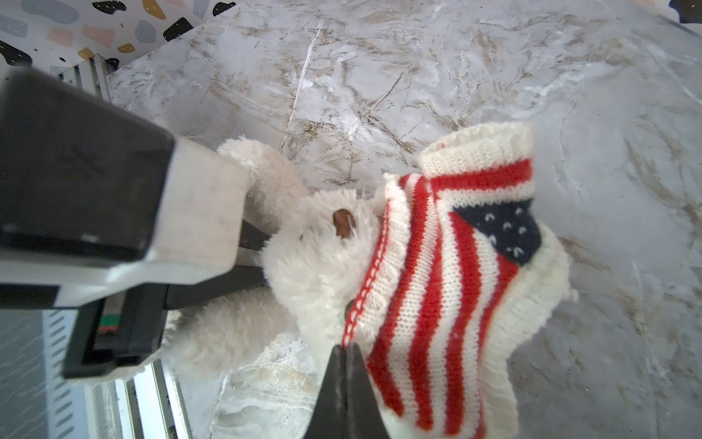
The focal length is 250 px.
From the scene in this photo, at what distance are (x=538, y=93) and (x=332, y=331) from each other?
367 millimetres

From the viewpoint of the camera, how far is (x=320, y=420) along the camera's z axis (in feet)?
0.202

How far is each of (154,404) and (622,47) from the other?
0.653 m

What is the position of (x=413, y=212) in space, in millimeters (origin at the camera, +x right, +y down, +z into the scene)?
(32, -2, 114)

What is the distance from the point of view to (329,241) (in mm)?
111

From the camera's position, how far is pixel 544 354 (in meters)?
0.211

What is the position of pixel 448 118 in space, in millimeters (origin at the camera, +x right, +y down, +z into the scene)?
(129, -114, 307)

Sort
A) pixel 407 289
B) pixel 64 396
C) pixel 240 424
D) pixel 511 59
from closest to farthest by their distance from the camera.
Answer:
1. pixel 407 289
2. pixel 240 424
3. pixel 64 396
4. pixel 511 59

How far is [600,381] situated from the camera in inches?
7.86

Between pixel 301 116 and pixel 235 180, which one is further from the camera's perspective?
pixel 301 116

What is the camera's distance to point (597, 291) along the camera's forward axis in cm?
22.2

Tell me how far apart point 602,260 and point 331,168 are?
0.284m

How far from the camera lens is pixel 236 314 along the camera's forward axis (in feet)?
0.470

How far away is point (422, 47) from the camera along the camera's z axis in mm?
357

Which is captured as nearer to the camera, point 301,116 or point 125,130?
point 125,130

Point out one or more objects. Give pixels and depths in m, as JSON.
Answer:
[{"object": "bear", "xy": [311, 266], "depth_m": 0.113}]

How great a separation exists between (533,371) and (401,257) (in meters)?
0.199

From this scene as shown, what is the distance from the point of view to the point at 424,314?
102 mm
